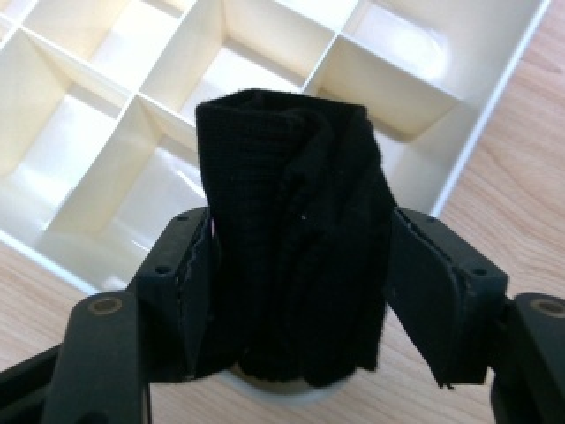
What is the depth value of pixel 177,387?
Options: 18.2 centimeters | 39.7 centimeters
18.2 centimeters

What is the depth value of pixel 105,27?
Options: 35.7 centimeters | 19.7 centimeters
19.7 centimeters

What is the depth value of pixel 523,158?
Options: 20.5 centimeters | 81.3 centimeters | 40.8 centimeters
20.5 centimeters

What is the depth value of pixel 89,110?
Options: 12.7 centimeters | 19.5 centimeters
19.5 centimeters

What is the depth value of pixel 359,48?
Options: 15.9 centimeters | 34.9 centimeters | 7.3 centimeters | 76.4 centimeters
15.9 centimeters

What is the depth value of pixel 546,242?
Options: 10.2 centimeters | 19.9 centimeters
19.9 centimeters

